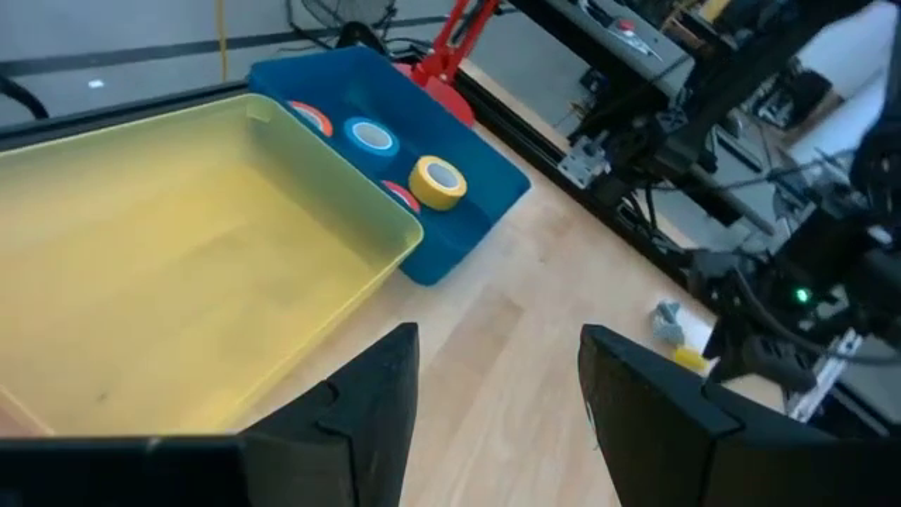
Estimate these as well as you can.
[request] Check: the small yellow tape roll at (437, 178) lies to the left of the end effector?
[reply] Yep
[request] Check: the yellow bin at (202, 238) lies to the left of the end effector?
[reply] Yep
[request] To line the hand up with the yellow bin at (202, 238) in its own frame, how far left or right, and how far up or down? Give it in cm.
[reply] Left: 20.0 cm, down: 4.7 cm
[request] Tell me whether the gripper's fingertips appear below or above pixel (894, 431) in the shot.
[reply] Above
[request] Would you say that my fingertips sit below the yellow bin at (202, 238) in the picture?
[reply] Yep
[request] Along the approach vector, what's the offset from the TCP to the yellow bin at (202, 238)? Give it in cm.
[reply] Around 22.7 cm
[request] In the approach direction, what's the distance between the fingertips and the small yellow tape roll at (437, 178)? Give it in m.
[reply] Around 0.400 m
